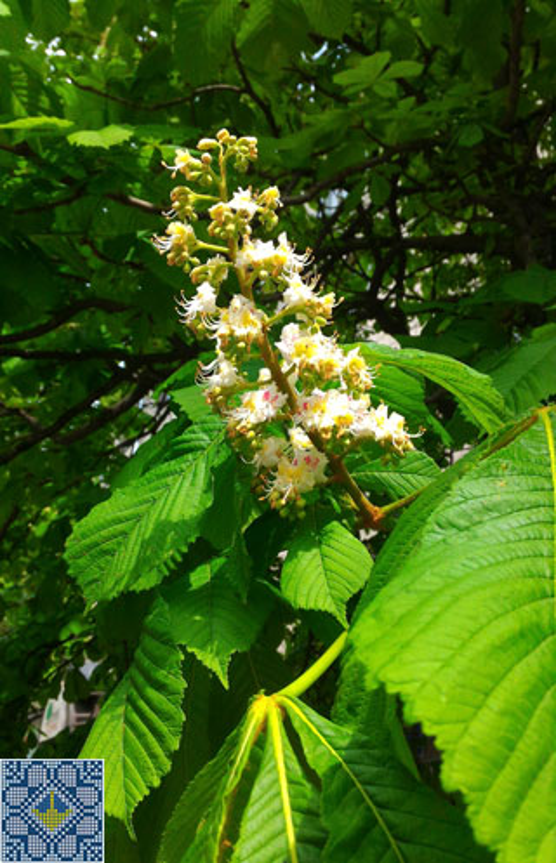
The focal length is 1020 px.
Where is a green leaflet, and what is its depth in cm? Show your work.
Pixel: (139, 719)
Endpoints: (117, 816), (165, 605)
Apparent size = √((165 − 117)² + (816 − 605)²) = 216 px
Actual size ≈ 10.4 cm
Depth = focal length × actual size ÷ apparent size = 1020 × 10.4 ÷ 216 = 49.1 cm
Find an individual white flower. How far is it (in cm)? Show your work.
Pixel: (330, 410)
Endpoints: (299, 412), (365, 410)
Apparent size = √((365 − 299)² + (412 − 410)²) = 66 px
Actual size ≈ 3.0 cm
Depth = focal length × actual size ÷ apparent size = 1020 × 3.0 ÷ 66 = 46.4 cm
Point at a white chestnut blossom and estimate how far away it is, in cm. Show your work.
Pixel: (270, 256)
Endpoints: (238, 252), (308, 259)
Apparent size = √((308 − 238)² + (259 − 252)²) = 70 px
Actual size ≈ 3.3 cm
Depth = focal length × actual size ÷ apparent size = 1020 × 3.3 ÷ 70 = 48.1 cm
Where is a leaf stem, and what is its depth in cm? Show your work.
Pixel: (315, 669)
Endpoints: (277, 695), (346, 638)
Apparent size = √((346 − 277)² + (695 − 638)²) = 89 px
Actual size ≈ 3.7 cm
Depth = focal length × actual size ÷ apparent size = 1020 × 3.7 ÷ 89 = 42.4 cm
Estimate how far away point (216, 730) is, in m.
0.527
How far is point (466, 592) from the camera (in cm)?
33.2
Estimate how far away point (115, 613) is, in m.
0.581
